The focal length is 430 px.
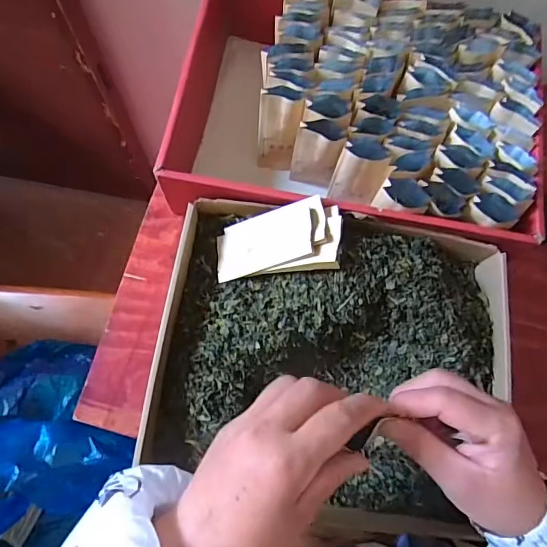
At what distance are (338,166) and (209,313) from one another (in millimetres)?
205

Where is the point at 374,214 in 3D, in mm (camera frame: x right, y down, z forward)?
(100, -59, 430)

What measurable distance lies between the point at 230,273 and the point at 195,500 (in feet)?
0.751

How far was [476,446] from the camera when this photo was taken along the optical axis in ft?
0.937

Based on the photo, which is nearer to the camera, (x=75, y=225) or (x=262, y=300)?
(x=262, y=300)

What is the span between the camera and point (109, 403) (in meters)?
0.455

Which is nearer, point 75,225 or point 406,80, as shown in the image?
point 406,80

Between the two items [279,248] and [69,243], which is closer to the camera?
[279,248]

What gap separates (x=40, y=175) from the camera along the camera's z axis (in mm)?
1085

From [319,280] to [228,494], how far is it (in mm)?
217

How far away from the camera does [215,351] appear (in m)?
0.417

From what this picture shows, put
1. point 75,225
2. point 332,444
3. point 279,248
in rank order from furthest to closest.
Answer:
point 75,225 > point 279,248 > point 332,444

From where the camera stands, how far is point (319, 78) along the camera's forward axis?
0.465 m

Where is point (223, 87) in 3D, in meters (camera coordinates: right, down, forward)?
(-0.066, -0.245, 0.575)

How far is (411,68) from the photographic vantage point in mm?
470

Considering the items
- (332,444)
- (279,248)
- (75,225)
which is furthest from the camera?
(75,225)

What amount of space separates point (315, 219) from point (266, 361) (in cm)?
14.5

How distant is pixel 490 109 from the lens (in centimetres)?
47.2

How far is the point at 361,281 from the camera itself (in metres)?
0.402

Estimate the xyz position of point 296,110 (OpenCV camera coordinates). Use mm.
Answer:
(24, -171, 457)

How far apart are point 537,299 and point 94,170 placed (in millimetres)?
1024

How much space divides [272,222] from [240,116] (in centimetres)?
22.0

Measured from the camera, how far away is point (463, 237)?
44.7cm
